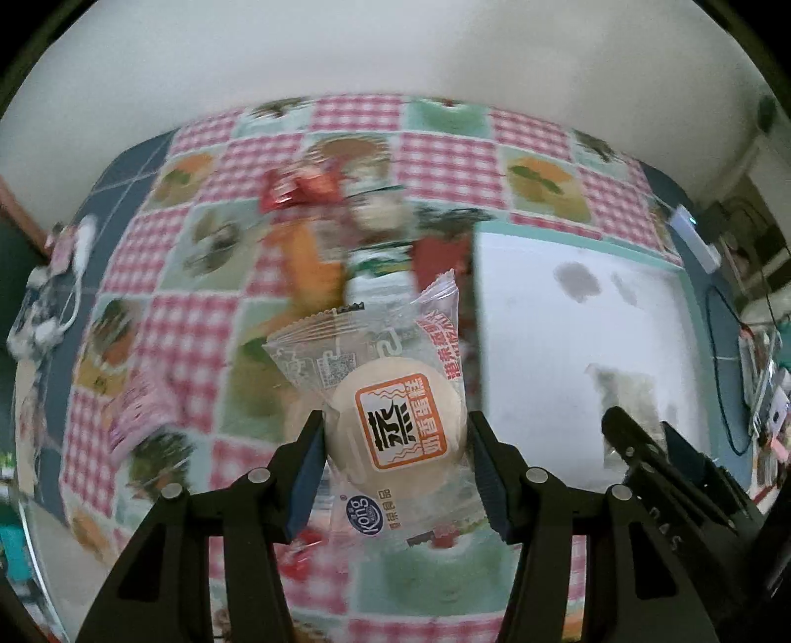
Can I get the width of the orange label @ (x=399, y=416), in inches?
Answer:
1.0 in
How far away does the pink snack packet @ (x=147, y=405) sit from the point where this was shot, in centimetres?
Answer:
17.5 cm
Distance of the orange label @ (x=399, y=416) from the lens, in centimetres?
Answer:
9.4 cm
